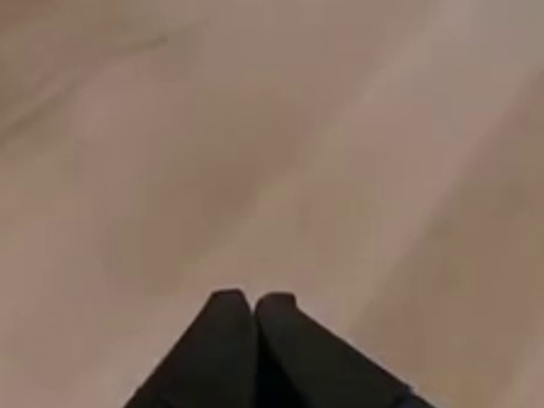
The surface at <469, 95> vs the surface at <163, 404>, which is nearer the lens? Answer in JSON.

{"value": "surface at <163, 404>"}

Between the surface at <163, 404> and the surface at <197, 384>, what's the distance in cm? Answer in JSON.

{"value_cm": 0.5}

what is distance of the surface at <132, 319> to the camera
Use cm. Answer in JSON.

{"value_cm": 21.6}

